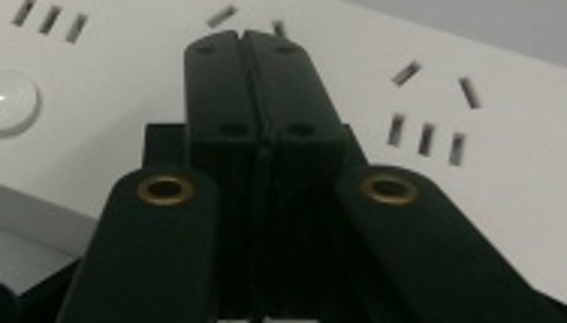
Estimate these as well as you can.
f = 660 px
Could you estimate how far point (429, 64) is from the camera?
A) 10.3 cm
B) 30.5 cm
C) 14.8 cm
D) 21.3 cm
C
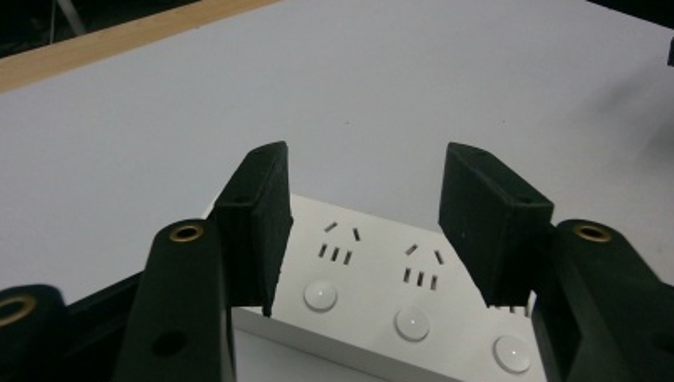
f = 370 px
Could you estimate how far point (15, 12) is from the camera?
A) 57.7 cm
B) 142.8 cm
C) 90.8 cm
B
